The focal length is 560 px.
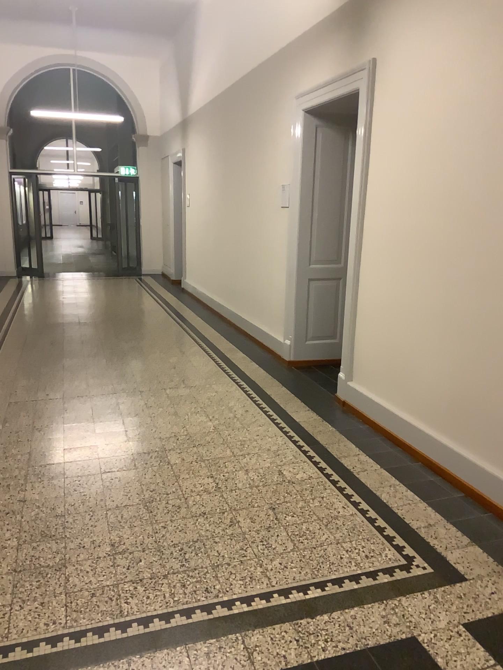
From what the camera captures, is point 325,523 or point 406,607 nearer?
point 406,607

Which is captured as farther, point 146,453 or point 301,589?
point 146,453

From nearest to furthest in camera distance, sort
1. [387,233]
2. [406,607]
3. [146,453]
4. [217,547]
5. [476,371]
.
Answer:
[406,607] → [217,547] → [476,371] → [146,453] → [387,233]

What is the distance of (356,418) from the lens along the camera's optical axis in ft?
13.5

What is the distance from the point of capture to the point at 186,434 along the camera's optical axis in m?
3.75

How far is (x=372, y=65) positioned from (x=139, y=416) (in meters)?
2.95

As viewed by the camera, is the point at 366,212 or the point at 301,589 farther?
the point at 366,212

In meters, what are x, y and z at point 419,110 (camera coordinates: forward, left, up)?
(3.34, -1.01, 1.31)

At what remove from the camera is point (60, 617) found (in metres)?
2.08

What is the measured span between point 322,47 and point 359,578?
3.99 meters

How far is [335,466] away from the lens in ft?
11.0

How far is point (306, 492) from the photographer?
9.96ft

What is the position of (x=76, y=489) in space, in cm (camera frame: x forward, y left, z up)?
(300, 94, -87)

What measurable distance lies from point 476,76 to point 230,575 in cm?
272

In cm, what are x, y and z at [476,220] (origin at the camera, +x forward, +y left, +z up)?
(292, -119, 57)

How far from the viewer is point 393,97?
3.60 m

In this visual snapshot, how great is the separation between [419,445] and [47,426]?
8.18 ft

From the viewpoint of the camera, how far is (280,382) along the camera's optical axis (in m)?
4.95

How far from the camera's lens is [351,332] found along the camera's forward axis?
4250 millimetres

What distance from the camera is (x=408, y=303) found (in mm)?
3545

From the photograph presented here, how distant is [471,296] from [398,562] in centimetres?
143

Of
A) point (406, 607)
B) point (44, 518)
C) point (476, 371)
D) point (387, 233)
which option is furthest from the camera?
point (387, 233)

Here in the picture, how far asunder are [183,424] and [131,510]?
1.14 m
